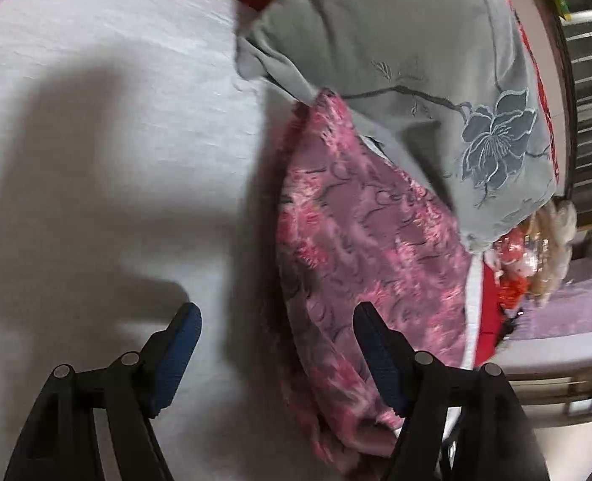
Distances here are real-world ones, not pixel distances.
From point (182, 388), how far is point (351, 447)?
94mm

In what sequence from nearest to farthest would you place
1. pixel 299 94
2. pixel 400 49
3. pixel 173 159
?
1. pixel 173 159
2. pixel 400 49
3. pixel 299 94

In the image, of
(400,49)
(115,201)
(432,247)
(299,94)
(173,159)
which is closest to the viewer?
(115,201)

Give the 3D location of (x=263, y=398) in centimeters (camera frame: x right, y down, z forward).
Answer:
(-1.9, 9.8, 13.9)

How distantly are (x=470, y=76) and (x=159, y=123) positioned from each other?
0.262 m

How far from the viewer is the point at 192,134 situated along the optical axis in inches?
5.37

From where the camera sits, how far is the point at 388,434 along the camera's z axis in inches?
4.18

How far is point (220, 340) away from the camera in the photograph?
130 mm

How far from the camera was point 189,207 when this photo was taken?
0.131 metres

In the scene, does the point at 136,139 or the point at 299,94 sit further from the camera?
the point at 299,94

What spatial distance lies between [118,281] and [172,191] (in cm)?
5.5

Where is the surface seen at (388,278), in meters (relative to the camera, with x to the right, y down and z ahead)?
(0.078, 0.032, 0.206)

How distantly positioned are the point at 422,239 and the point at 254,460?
0.793 ft

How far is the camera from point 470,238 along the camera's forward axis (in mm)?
473

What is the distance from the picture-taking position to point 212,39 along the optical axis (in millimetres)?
155

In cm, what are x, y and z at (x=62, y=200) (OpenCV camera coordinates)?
(-10.9, -1.9, 8.4)

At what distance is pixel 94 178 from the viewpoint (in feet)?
0.320

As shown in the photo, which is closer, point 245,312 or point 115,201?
point 115,201

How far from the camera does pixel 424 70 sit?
0.536 feet

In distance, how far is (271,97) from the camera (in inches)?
7.13

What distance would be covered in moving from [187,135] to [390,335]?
14.6cm

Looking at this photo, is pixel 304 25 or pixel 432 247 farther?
pixel 432 247

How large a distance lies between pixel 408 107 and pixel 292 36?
0.397 feet
